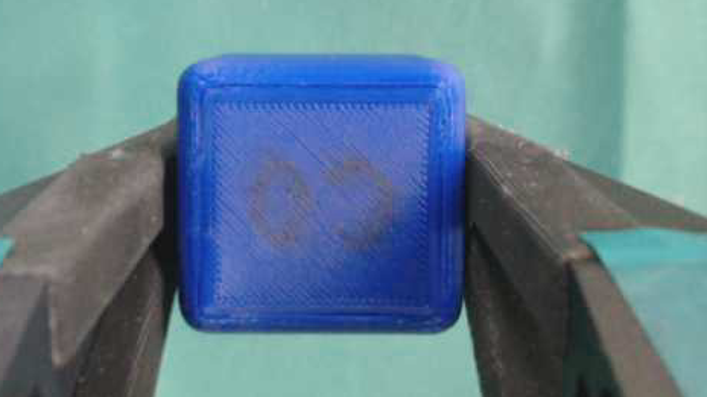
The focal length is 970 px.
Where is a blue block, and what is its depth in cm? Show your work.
Pixel: (321, 196)
Edges: (178, 193), (462, 193)
Apparent size = 462 - 178 = 284 px
True size ~ 3.9 cm
Depth = focal length * true size / apparent size = 970 * 3.9 / 284 = 13.3 cm
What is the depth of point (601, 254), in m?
0.100
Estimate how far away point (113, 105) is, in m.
0.271
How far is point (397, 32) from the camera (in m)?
0.274
